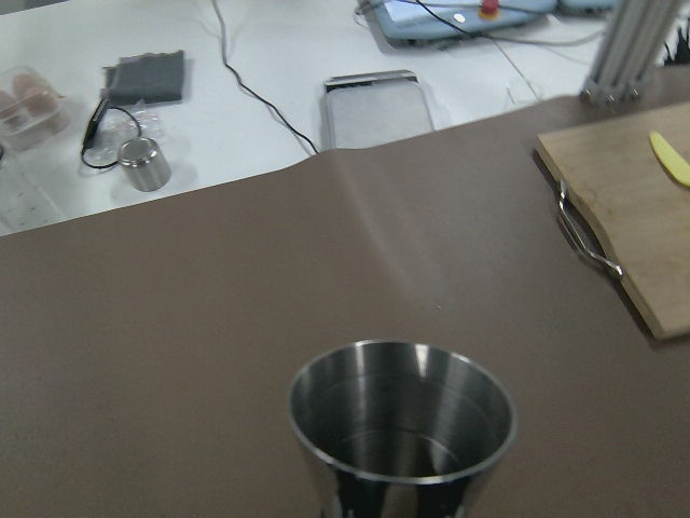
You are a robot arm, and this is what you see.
<question>If I'm looking through this camera, how far away is pixel (302, 112)? A rough figure will do. Don't use digits.</question>
<answer>Thirty-two inches</answer>
<question>Tell me how far into the scene pixel (381, 163) sits, measured from the camera. A rough figure will do. Don't use digits.</question>
<answer>Twenty-three inches</answer>
<question>I need the actual distance from pixel (270, 353) to pixel (302, 112), not the on-screen one. A rough figure will do. Don't use digits.</question>
<answer>Nineteen inches</answer>
<question>How much more distant than pixel (270, 353) is pixel (672, 72)? A rough figure will do. Don't use digits.</question>
<answer>Eight inches</answer>
<question>What's the camera's distance to pixel (248, 79)? A rough figure will do. Don't use digits.</question>
<answer>Thirty-four inches</answer>
<question>Please estimate how far pixel (455, 310) lies from pixel (672, 72). A rough figure will do. Don't use digits.</question>
<answer>Nineteen inches</answer>
<question>What distance separates pixel (222, 28) from the camera? A rough figure will do. Don't use digits.</question>
<answer>Thirty-seven inches</answer>
<question>Pixel (455, 310): more than 9 inches from the lens or not?</question>
<answer>Yes</answer>
